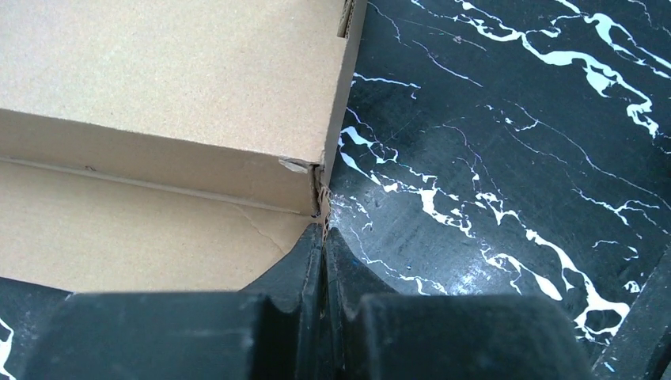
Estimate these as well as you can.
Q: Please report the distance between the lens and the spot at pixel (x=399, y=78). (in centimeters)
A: 21.4 centimeters.
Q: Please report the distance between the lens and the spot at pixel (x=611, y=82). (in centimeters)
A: 21.4 centimeters.
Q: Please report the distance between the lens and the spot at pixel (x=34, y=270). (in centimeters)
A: 16.7 centimeters.
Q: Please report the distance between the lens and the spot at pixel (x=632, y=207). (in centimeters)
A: 18.5 centimeters.
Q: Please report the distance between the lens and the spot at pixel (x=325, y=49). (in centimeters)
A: 13.7 centimeters.
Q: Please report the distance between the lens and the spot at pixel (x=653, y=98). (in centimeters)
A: 21.0 centimeters.
